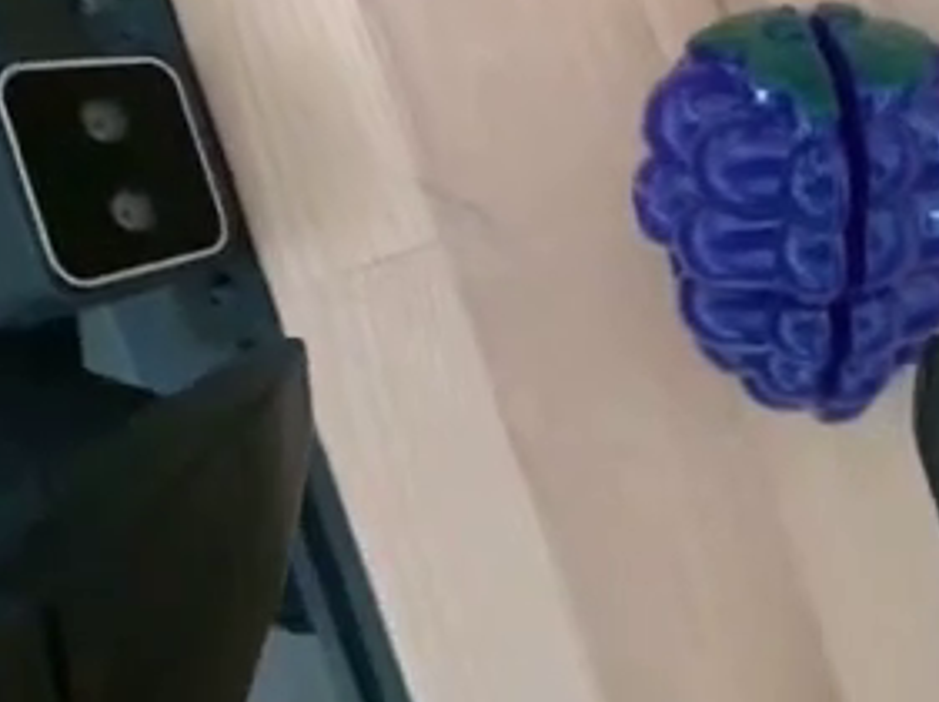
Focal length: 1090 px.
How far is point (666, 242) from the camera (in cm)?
15.6
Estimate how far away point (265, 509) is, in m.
0.09
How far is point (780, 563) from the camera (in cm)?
19.2
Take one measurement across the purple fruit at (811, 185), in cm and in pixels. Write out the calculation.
True size ≈ 5.6 cm
Edges: (747, 388), (864, 18)
Apparent size = √((864 - 747)² + (388 - 18)²) = 388 px
